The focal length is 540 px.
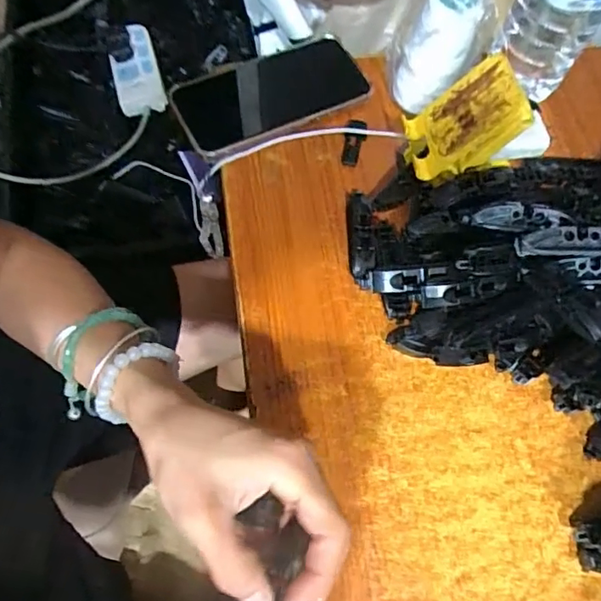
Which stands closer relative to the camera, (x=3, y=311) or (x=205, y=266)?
(x=3, y=311)

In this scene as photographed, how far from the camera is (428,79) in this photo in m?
0.449

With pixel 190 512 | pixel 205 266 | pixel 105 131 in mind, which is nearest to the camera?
pixel 190 512

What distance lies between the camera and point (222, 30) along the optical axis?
101.1 centimetres

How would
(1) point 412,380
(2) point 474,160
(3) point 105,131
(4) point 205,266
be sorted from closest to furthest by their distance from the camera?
(1) point 412,380
(2) point 474,160
(4) point 205,266
(3) point 105,131

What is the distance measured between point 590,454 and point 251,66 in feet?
1.390

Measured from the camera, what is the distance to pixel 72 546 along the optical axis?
0.472 meters

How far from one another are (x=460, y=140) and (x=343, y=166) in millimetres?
99

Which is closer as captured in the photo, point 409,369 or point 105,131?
point 409,369

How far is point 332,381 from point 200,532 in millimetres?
167

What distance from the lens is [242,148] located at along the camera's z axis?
444 millimetres

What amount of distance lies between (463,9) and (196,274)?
32.4 centimetres

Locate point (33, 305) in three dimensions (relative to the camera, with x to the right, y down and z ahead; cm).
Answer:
(-17.0, 0.3, 34.1)

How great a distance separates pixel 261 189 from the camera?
0.437 meters

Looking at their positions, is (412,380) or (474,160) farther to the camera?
(474,160)

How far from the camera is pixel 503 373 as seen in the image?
39.1 cm

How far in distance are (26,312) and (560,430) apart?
0.372 meters

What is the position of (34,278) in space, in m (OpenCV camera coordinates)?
(-0.175, -0.015, 0.352)

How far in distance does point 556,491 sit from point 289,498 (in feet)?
0.720

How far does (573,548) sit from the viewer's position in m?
0.347

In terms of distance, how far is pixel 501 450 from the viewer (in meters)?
0.370

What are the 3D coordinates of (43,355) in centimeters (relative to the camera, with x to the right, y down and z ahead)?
(-17.0, 3.6, 35.4)

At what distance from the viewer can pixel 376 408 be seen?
0.375 meters
